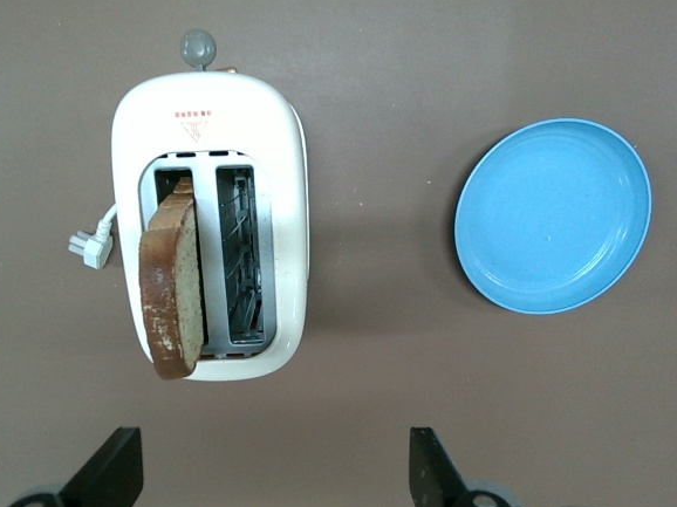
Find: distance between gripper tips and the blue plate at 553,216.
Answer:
0.422 meters
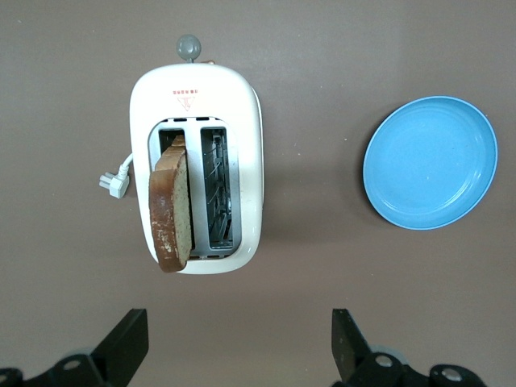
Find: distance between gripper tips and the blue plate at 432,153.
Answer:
0.428 meters
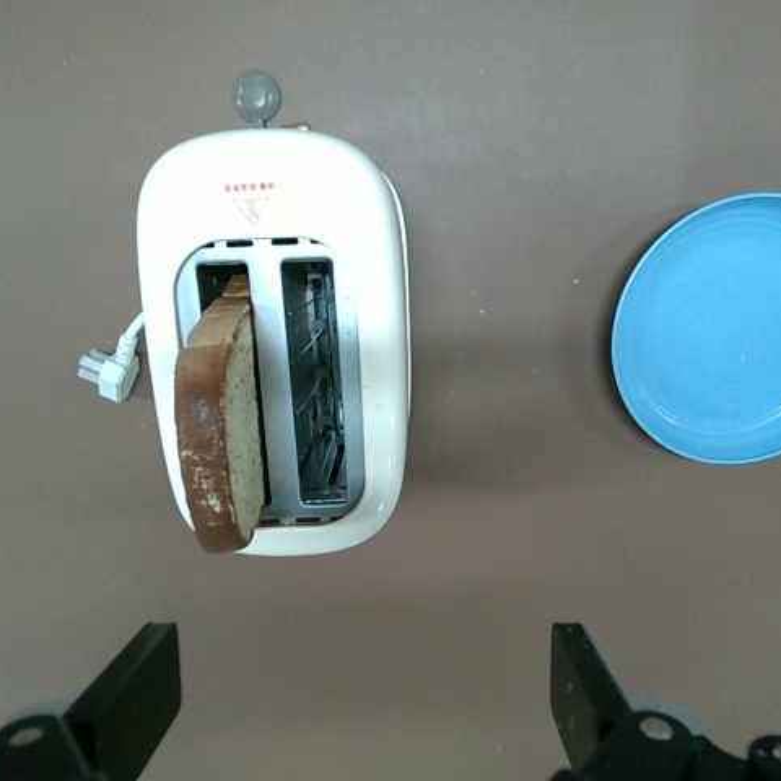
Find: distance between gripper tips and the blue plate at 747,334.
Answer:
0.424 meters
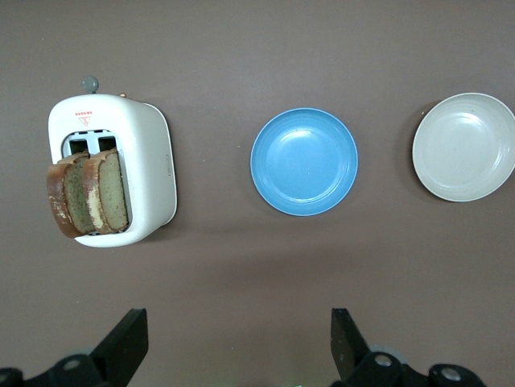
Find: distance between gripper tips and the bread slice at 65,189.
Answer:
0.328 meters
